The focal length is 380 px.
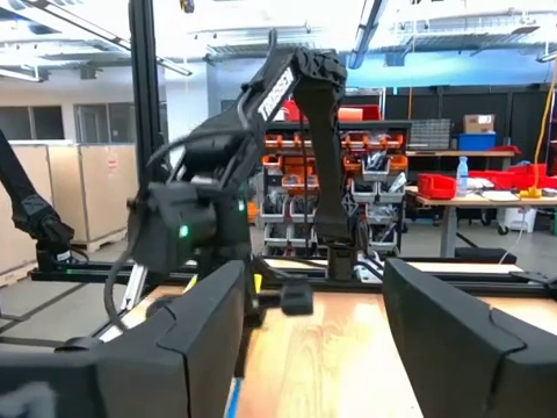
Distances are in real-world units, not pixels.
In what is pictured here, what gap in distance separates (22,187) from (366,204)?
6.399 feet

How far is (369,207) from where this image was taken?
7.713ft

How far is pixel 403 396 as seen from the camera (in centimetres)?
40.8

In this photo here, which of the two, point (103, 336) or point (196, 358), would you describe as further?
point (103, 336)

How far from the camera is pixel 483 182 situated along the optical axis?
2328mm

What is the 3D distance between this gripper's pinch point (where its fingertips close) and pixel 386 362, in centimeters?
42.2

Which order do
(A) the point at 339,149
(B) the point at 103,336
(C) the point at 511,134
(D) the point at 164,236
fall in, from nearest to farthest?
(D) the point at 164,236 < (B) the point at 103,336 < (A) the point at 339,149 < (C) the point at 511,134

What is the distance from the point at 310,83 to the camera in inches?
21.95

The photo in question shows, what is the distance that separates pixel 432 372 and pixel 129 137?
5.35m

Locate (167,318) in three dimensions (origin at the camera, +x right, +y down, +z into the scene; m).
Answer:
(-0.021, 0.020, 0.069)

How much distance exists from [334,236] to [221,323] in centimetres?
60.9

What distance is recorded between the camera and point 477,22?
169.45 inches

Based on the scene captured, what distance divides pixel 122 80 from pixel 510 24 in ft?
15.56

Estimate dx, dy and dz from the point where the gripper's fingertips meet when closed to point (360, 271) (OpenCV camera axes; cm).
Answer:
(14.6, 10.0, 60.8)

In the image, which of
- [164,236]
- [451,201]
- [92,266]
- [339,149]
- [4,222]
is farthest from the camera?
[4,222]

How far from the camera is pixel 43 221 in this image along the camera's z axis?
732 mm

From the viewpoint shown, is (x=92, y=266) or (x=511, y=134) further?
(x=511, y=134)

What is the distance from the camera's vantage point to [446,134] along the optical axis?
12.896ft

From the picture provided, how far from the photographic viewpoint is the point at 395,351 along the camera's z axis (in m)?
0.49

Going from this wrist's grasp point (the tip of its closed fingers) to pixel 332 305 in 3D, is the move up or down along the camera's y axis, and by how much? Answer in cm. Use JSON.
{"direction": "down", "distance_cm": 14.6}

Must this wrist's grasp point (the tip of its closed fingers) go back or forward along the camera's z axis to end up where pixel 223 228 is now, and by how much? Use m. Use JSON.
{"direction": "forward", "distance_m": 0.277}

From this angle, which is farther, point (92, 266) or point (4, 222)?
point (4, 222)

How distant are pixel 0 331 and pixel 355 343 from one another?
2.61m

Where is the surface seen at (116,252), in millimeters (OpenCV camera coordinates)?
(-1665, 449, 3831)

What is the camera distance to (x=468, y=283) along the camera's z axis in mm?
676

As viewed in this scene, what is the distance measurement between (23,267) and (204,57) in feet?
10.73

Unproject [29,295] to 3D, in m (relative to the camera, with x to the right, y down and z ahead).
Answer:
(-1.895, 0.659, 2.816)
